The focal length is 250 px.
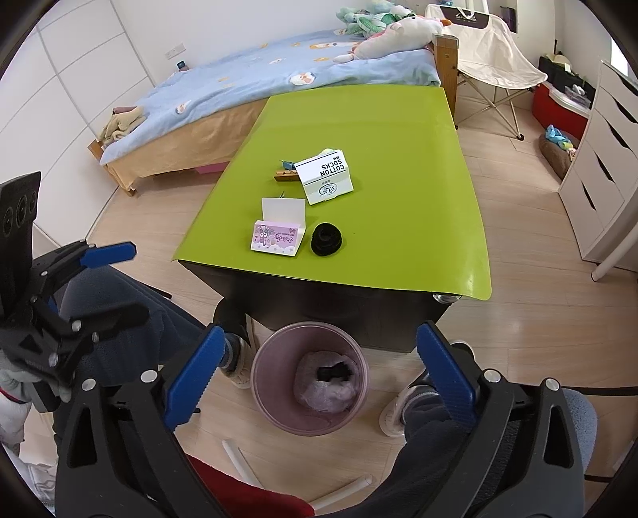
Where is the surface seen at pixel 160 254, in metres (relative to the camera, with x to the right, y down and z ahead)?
(-0.727, -0.020, 0.961)

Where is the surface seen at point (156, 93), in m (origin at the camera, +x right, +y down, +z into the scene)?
(-1.186, -1.200, 1.186)

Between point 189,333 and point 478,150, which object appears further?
point 478,150

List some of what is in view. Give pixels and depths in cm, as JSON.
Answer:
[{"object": "green table", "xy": [398, 159], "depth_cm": 35.7}, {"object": "pink box", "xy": [278, 236], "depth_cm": 30.3}]

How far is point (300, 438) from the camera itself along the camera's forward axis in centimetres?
48.9

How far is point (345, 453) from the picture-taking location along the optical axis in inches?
17.74

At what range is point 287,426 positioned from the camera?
346 mm

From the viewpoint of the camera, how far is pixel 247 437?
1.669 feet

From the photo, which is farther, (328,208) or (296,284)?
(328,208)

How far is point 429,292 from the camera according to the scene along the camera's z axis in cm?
23.9

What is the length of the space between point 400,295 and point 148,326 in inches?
12.97

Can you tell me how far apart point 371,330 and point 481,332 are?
14.00 inches

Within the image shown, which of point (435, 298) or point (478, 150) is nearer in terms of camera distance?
point (435, 298)

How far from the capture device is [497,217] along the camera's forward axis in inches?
26.71

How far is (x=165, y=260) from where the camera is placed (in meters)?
0.931

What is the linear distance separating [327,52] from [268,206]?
1000mm

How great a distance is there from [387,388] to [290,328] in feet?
0.980

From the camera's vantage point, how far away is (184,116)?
2.466 feet
